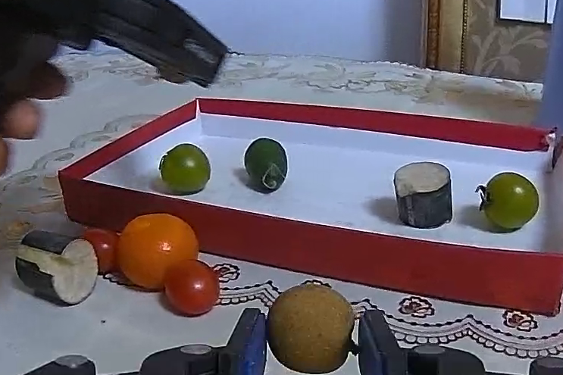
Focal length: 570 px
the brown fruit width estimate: 20 mm
